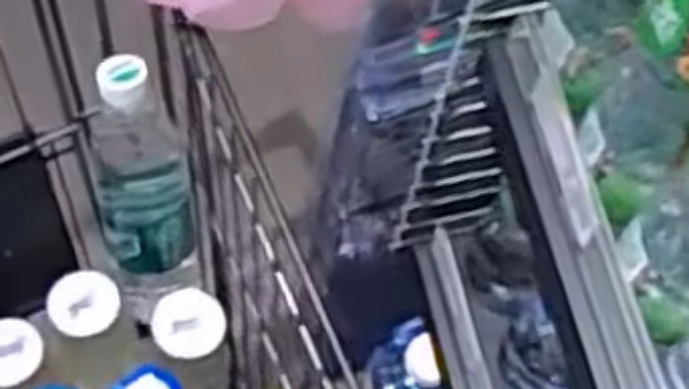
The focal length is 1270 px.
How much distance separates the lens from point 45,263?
873 millimetres

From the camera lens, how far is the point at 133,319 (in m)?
0.902

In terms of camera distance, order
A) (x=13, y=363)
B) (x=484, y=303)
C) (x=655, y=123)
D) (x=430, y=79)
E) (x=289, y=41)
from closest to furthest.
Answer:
1. (x=655, y=123)
2. (x=430, y=79)
3. (x=13, y=363)
4. (x=484, y=303)
5. (x=289, y=41)

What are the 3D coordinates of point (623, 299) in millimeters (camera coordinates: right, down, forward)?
(131, 49, 609)

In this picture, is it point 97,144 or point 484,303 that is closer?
point 97,144

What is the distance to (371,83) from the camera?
2.473 ft

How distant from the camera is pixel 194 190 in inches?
33.13

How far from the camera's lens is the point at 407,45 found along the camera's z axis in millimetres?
727

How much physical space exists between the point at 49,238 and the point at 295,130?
0.660 meters

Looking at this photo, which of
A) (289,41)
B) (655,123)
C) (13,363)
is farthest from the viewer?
(289,41)

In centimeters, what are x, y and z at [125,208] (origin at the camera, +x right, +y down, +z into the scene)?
(-14.6, 0.9, 84.3)

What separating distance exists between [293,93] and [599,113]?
2.775 ft

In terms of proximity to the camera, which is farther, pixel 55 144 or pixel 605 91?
pixel 55 144

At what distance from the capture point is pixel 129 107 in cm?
78.0

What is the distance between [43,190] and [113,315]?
9.7 centimetres

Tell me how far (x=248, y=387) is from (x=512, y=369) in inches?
7.62

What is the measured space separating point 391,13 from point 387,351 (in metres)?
0.385

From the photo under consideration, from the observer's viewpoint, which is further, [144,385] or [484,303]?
[484,303]

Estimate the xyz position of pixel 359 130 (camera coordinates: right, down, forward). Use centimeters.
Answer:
(0.9, -4.0, 78.6)

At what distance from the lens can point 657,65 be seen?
0.617 metres

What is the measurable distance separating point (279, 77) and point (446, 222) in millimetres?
591

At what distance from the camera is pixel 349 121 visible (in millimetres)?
783

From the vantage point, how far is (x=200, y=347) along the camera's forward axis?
838mm
